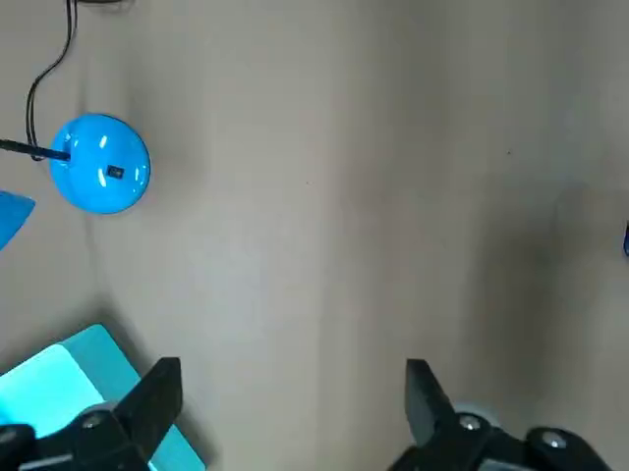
> Are my fingertips within 4 centimetres of the screw seen at 551,437?
No
